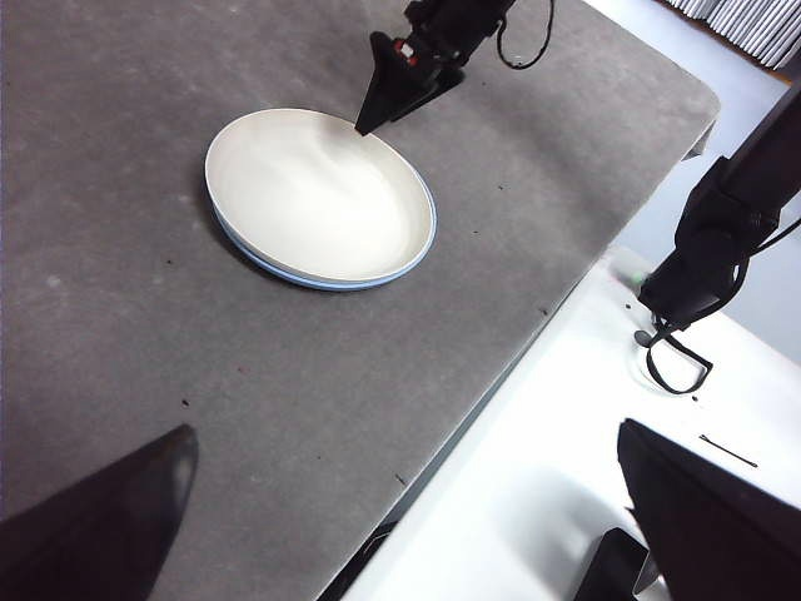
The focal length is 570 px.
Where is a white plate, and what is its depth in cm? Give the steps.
Pixel: (318, 200)
Edge pixels: (212, 145), (422, 256)
Span in pixels = sqrt((422 - 212)**2 + (256 - 145)**2) = 238 px
Physical span ~ 20.7 cm
Distance = focal length * physical span / span in pixels = 570 * 20.7 / 238 = 49.6 cm
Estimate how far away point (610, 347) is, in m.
0.529
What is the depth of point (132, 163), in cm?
50.1
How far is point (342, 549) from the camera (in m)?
0.370
